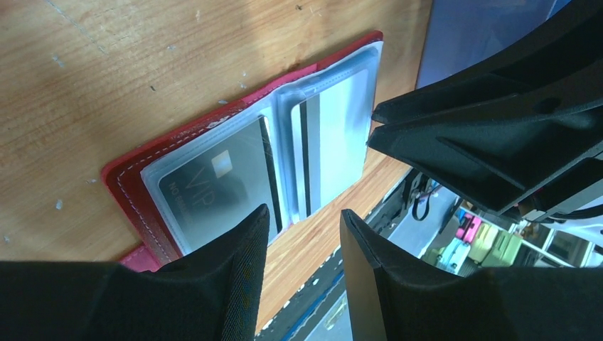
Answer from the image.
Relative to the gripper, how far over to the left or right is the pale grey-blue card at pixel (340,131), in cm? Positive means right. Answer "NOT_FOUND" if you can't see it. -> +1.9
